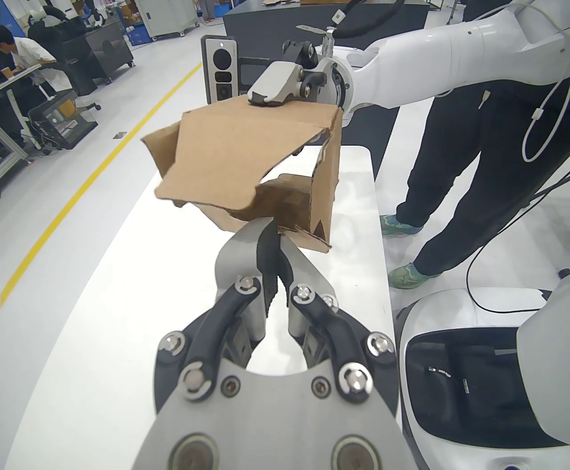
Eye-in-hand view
Query: How much more distant from the viewpoint is the spot at (x=449, y=245) than the carton at (x=231, y=147)?
1: 20 cm
2: 45 cm
3: 30 cm
4: 67 cm
Result: 4
Query: Can you tell me which is farther away, the white table at (x=97, y=290) or the spot at (x=85, y=236)?
1: the white table at (x=97, y=290)
2: the spot at (x=85, y=236)
Result: 2
Query: I want the depth gap: how far behind the spot at (x=234, y=84) is the spot at (x=157, y=56)?
1: 599 cm
2: 333 cm
Result: 2
Query: Please tell me the depth of the spot at (x=368, y=309) as seen from the camera.
1: 24 cm
2: 34 cm
Result: 2
Query: If you stretched a string from the carton at (x=231, y=147) straight to the white table at (x=97, y=290), how long would it be?
1: 80 cm
2: 50 cm
Result: 2
